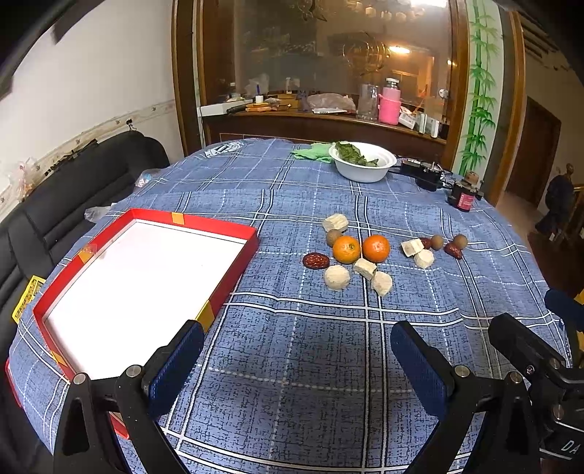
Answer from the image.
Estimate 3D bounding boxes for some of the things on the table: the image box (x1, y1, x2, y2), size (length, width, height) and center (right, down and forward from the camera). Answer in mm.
white cube snack: [324, 265, 350, 290], [25, 22, 18], [47, 45, 230] mm
white cube snack: [354, 258, 377, 281], [24, 14, 18], [81, 38, 239] mm

